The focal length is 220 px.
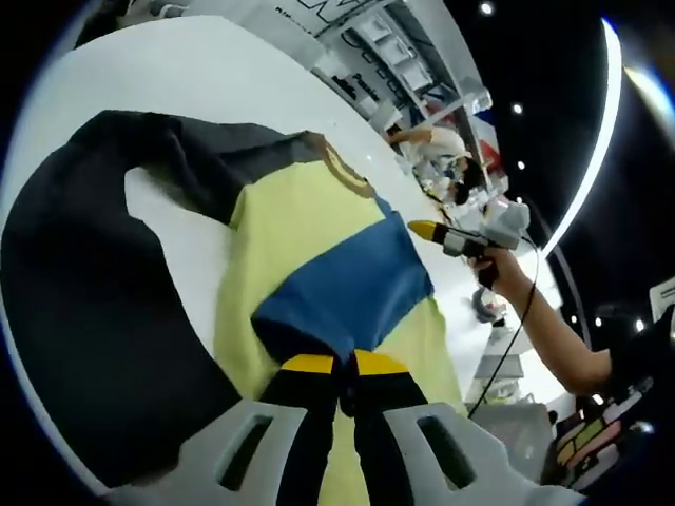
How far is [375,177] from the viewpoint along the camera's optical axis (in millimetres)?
476

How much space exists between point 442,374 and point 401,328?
0.400 feet

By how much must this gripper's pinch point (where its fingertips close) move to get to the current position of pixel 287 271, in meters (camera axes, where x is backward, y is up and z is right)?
(-0.014, 0.039, -0.032)

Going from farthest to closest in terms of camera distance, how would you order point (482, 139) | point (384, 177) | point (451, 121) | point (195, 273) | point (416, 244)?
point (482, 139) > point (451, 121) > point (384, 177) > point (416, 244) > point (195, 273)

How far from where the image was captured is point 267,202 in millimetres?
145

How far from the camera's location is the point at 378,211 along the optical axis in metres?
0.342

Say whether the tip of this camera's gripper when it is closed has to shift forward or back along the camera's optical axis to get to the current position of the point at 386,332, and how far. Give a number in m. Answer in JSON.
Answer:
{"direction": "forward", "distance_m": 0.070}

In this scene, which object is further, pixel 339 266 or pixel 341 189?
pixel 341 189

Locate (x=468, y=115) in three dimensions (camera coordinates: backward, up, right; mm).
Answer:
(-2176, 1806, 1659)

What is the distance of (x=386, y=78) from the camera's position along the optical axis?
215.1 cm

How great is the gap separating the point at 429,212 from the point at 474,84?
8.520ft

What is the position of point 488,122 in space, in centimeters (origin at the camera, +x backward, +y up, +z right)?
(-295.5, 241.4, 271.4)

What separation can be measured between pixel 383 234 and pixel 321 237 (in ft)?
0.437

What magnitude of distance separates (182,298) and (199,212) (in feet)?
0.173

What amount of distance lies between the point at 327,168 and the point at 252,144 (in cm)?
13.0

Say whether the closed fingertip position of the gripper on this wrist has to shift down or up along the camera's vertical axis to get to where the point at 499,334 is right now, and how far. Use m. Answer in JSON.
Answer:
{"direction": "down", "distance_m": 1.733}

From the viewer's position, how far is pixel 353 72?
2.011 meters

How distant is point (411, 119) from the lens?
276.0cm

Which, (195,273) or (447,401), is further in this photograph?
(447,401)

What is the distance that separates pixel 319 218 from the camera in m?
0.195

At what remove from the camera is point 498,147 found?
137.97 inches

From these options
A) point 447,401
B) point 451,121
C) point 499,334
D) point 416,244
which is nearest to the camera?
point 447,401

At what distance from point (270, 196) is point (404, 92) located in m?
3.159

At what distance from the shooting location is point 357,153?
1.503 feet

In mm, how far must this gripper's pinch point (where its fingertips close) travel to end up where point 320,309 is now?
21

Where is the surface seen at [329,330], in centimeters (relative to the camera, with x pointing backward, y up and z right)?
(-11.4, -4.1, -0.7)

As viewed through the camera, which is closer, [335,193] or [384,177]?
[335,193]
